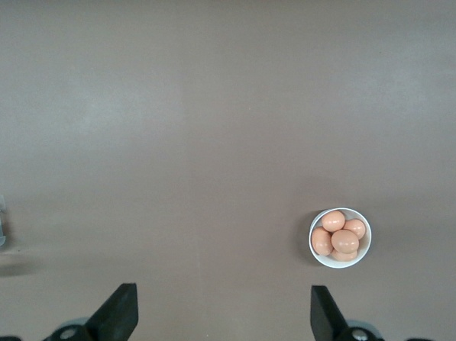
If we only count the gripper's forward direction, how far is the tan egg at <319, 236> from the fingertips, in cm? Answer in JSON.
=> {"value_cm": 38.8}
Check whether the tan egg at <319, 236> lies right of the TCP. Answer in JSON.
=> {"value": true}
